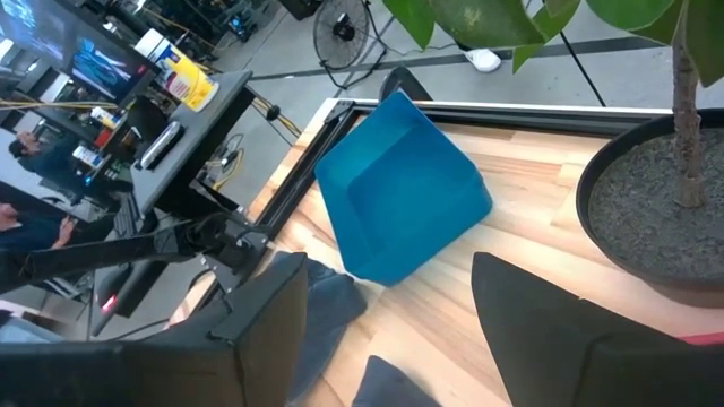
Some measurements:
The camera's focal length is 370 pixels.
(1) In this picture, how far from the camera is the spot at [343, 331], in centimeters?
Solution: 46.2 centimeters
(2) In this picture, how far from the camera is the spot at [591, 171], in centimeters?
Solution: 26.3 centimeters
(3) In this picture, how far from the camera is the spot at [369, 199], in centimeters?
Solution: 58.0 centimeters
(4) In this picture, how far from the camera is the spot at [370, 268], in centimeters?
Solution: 41.5 centimeters
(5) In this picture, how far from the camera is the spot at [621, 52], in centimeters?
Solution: 145.3 centimeters
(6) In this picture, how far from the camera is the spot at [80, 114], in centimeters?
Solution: 320.5 centimeters
